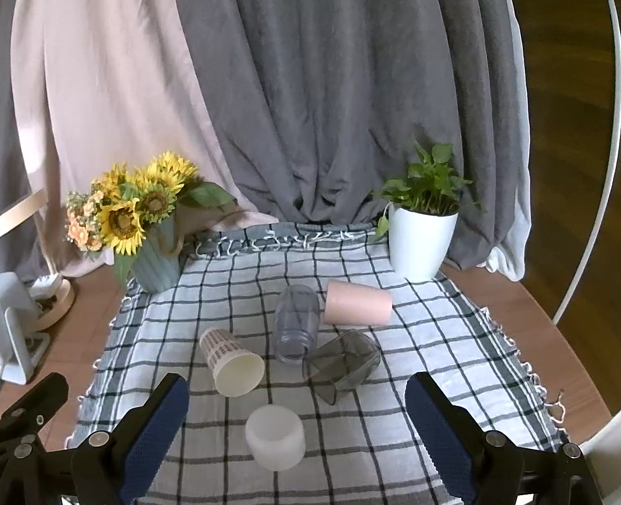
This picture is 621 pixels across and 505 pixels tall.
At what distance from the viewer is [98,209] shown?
1.331ft

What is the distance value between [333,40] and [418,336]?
0.560 meters

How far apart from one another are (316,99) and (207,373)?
555 mm

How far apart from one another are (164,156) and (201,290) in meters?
0.289

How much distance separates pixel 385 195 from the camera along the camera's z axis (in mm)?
529

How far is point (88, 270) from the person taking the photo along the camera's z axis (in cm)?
67.4

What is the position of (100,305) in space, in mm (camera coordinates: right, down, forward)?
(-472, 104, 553)

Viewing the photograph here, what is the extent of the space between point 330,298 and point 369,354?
10.5 cm

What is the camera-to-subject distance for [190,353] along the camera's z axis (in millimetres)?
439

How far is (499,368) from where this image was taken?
15.35 inches

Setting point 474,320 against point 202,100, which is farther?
point 202,100

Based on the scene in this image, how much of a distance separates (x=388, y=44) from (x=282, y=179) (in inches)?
15.01

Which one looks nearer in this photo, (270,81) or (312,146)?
(270,81)

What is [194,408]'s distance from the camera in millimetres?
352

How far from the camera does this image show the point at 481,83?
433 millimetres

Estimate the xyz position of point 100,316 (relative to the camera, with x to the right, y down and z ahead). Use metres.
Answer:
(-0.448, 0.123, 0.522)

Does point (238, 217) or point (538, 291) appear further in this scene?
point (238, 217)

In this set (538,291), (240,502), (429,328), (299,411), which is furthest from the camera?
(538,291)

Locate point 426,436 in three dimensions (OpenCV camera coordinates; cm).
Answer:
(4.1, 6.1, 8.3)

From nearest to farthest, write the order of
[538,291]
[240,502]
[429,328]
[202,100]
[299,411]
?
[240,502] → [299,411] → [429,328] → [538,291] → [202,100]

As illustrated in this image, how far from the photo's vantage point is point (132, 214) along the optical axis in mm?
419

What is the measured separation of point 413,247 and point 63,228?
88.4cm

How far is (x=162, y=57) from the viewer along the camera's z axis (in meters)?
0.477
